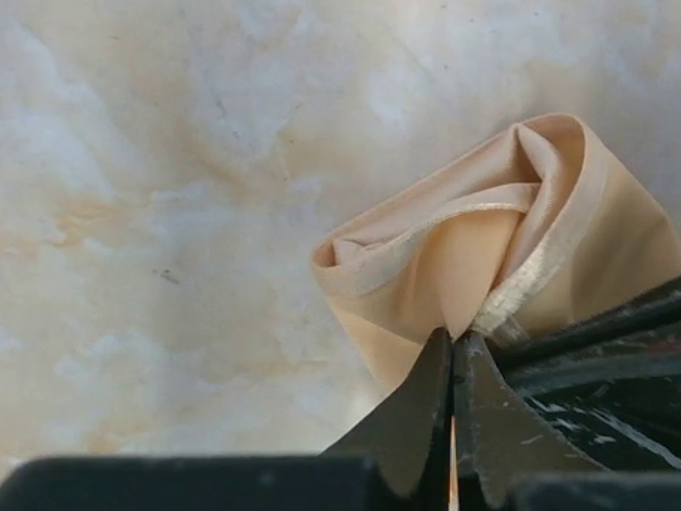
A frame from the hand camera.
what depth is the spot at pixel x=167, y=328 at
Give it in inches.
Roughly 7in.

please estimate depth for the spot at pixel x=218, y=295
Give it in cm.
Roughly 17cm.

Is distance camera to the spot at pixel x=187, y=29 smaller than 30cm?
Yes.

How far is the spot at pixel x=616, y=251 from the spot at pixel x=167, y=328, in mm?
Roughly 114mm.

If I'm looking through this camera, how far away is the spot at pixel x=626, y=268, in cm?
Roughly 15cm.

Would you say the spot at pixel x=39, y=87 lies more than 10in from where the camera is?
No.

